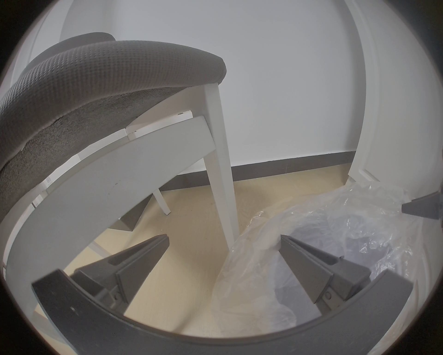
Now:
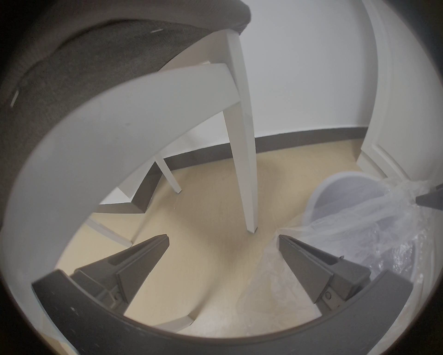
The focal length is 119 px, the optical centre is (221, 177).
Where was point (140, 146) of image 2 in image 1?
[124, 199]
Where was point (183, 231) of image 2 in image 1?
[168, 253]
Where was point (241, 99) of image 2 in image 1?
[217, 146]
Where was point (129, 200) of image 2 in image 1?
[119, 217]
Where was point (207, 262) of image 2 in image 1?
[189, 285]
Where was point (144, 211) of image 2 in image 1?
[132, 230]
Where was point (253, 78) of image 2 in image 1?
[244, 109]
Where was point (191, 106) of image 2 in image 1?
[166, 163]
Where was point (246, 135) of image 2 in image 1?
[223, 177]
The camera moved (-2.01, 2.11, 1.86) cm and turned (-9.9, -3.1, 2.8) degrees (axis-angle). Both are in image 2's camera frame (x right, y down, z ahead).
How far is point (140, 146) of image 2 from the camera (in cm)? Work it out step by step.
Same point in image 1: (124, 199)
Lens distortion: too large to triangulate
Depth ~ 5.1 cm
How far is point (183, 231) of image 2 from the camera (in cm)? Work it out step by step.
Same point in image 1: (168, 253)
Lens distortion: too large to triangulate
Depth ~ 39.8 cm
